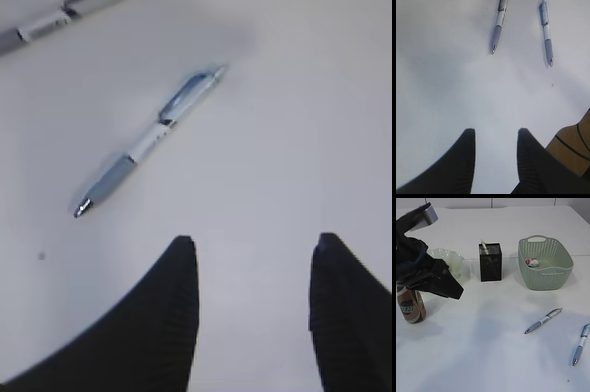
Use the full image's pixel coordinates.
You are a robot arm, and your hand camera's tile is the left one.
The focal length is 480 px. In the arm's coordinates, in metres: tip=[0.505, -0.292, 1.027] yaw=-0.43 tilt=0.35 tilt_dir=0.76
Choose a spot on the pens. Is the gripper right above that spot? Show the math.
Pens: pixel (45, 22)
Going straight down, the gripper lands at: (204, 151)
Offset right in the picture ≈ -0.104 m
Offset up in the picture ≈ 0.091 m
Picture right, in the arm's axes = (cos(yaw), sin(yaw)) = (cos(-0.43), sin(-0.43)) = (0.909, -0.417)
Picture up, in the arm's axes = (-sin(yaw), cos(yaw)) = (0.417, 0.909)
Move = offset right × picture right + offset up × picture up = -0.104 × (0.909, -0.417) + 0.091 × (0.417, 0.909) = (-0.057, 0.126) m
New position = tip + move = (0.505, -0.292) + (-0.057, 0.126) = (0.448, -0.166) m
Length of the move = √((-0.057)² + 0.126²) = 0.138 m
Lined up (within 0.02 m)? 0.138 ≥ 0.02, so no
